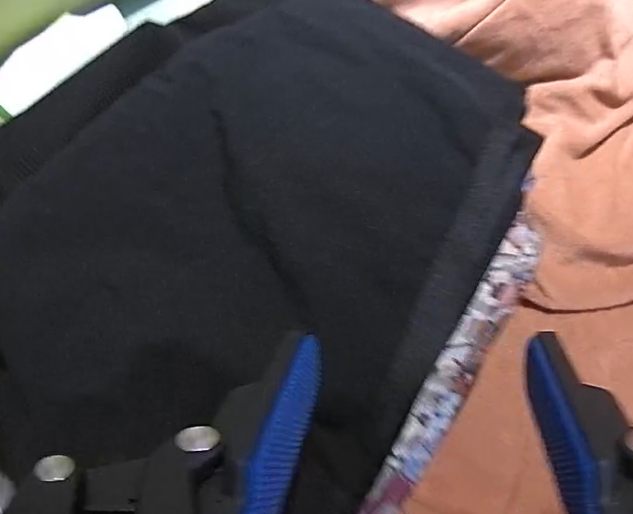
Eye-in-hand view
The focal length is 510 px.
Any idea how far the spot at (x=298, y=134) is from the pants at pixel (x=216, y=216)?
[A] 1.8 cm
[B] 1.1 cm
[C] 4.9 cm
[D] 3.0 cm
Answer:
C
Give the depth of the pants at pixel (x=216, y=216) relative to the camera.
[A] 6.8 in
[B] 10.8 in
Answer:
A
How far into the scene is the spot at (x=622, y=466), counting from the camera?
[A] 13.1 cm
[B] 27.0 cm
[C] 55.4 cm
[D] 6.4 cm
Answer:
D
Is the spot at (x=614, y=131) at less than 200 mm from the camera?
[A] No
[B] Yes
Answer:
A
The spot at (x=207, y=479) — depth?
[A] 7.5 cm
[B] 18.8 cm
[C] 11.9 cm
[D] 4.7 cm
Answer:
A
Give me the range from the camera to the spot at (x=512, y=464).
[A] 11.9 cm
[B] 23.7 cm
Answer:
B
